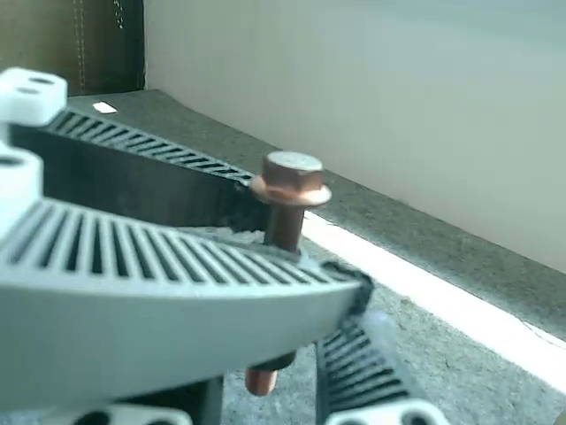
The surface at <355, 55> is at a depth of 48.6 cm.
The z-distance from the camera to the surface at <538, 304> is 36.4 cm.
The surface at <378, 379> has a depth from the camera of 8.4 cm.
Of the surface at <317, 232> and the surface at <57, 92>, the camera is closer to the surface at <57, 92>.
